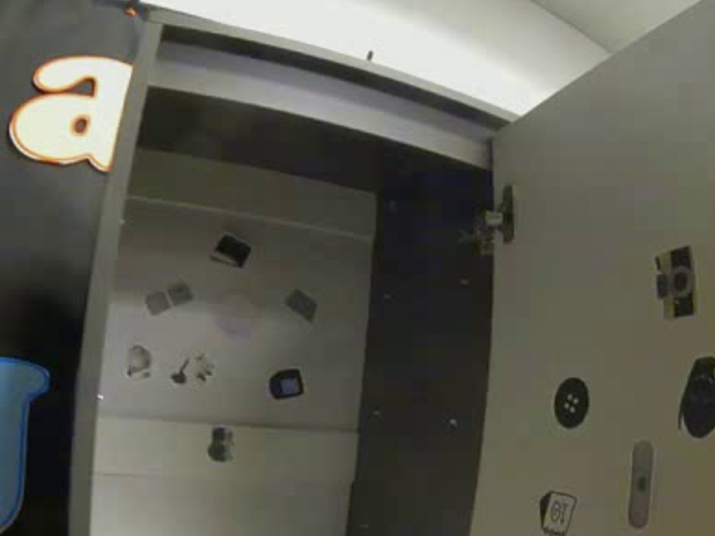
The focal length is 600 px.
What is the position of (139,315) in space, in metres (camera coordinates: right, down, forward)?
(-0.267, 0.062, 0.686)

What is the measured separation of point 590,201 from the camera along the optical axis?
0.479 metres

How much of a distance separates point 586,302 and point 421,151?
248mm

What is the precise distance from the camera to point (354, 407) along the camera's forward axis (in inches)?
31.35

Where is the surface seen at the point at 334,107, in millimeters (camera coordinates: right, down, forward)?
(-17, -177, 554)

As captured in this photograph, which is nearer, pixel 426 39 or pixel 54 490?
pixel 54 490

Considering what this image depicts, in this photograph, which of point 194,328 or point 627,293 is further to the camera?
point 194,328

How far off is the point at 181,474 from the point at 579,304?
50.9cm

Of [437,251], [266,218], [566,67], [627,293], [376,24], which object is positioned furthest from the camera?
[566,67]

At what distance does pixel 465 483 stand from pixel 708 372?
0.965 ft

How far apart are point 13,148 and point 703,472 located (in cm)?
95.4

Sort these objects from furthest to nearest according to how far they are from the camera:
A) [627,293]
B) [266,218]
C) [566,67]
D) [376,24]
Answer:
1. [566,67]
2. [376,24]
3. [266,218]
4. [627,293]

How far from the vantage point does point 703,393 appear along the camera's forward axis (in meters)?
0.343

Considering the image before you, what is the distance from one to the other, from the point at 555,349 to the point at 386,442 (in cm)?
31.5

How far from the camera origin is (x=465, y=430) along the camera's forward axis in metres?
0.571

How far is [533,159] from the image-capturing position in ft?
1.827

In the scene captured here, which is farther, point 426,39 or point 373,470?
point 426,39

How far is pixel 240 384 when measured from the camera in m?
0.728

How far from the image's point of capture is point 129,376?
0.660 metres

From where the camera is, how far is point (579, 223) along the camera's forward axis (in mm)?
486

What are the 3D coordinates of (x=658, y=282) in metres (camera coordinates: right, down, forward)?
(0.225, 0.003, 0.400)

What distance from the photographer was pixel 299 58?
1.741 ft

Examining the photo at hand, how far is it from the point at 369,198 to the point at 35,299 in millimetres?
521
